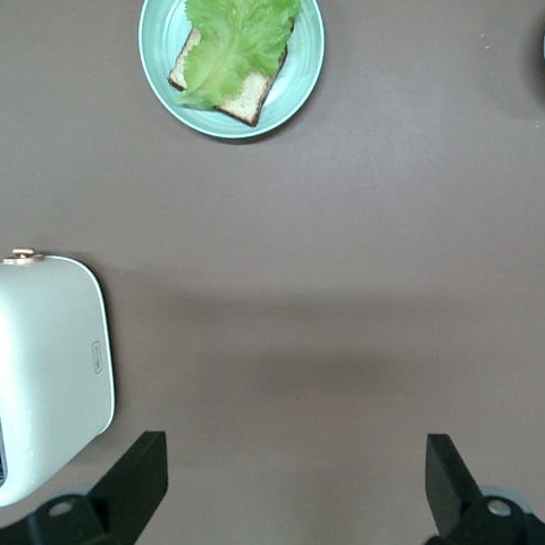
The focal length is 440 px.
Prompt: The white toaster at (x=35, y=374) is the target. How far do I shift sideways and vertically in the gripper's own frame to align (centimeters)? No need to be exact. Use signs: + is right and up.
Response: -26, -5

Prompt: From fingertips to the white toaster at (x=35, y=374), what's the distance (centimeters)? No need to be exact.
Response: 36

